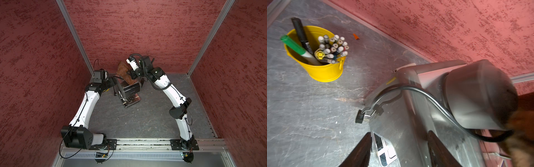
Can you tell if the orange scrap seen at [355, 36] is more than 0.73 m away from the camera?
nope
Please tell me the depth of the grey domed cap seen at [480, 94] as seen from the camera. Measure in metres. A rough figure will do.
0.09
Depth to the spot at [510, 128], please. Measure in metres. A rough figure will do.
0.09
